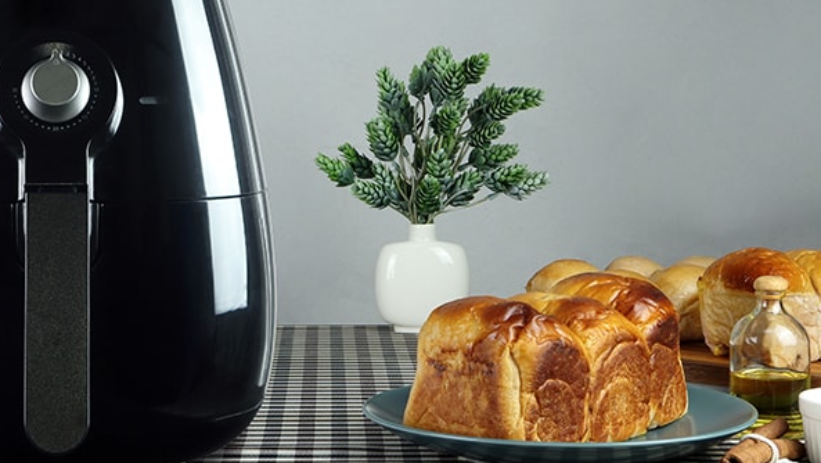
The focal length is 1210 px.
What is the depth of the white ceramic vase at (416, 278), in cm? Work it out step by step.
Edge pixels: (416, 224), (416, 333)
Real size: about 11.1 cm
Apparent size = 333 - 224 = 109 px
Distance from the camera = focal length * real size / apparent size = 1210 * 11.1 / 109 = 123.2 cm
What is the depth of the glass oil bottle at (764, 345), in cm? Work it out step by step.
Edge pixels: (770, 275), (770, 419)
Real size: about 9.2 cm
Apparent size = 419 - 275 = 144 px
Distance from the camera = focal length * real size / apparent size = 1210 * 9.2 / 144 = 77.3 cm
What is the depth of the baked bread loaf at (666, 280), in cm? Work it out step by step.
Edge pixels: (524, 288), (698, 292)
Real size: about 16.0 cm
Apparent size = sqrt((698 - 524)^2 + (292 - 288)^2) = 174 px
Distance from the camera = focal length * real size / apparent size = 1210 * 16.0 / 174 = 111.3 cm
